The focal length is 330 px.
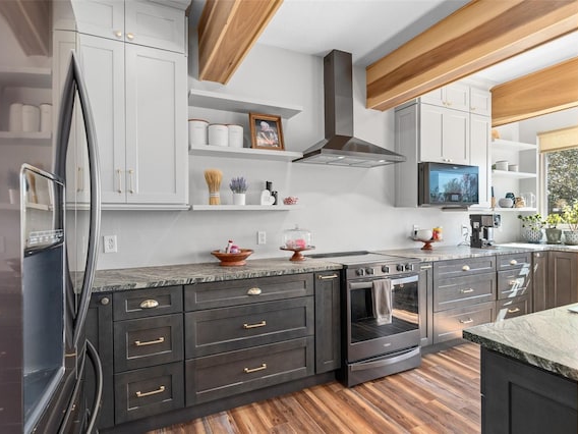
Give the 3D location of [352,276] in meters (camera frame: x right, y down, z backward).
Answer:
(0.50, 0.47, -2.63)

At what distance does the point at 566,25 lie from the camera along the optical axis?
6.71ft

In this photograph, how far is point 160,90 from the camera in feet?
7.52

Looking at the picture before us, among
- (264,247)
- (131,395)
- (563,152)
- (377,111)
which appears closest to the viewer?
(131,395)

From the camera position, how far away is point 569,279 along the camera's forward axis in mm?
3832

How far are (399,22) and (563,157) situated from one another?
354cm

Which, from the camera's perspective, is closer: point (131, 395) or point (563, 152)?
point (131, 395)

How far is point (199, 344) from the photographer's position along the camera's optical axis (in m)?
2.15

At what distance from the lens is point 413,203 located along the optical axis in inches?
140

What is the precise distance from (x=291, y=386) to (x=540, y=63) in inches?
156

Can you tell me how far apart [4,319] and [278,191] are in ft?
8.85

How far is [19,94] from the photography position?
1.80 feet

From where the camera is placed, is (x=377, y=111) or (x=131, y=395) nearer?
(x=131, y=395)

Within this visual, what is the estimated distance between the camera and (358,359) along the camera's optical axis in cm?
264

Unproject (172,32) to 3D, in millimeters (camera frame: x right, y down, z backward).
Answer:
(-824, -1305, -2337)

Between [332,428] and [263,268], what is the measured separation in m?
1.11

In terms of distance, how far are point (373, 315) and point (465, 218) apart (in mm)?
2336

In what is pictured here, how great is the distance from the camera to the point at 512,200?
438cm

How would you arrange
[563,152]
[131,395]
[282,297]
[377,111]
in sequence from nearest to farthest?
[131,395] → [282,297] → [377,111] → [563,152]

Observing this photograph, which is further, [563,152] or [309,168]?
[563,152]

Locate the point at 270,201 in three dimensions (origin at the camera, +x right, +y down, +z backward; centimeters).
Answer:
(-17, -14, -295)

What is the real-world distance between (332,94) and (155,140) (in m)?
1.78

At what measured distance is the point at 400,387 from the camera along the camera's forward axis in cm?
259
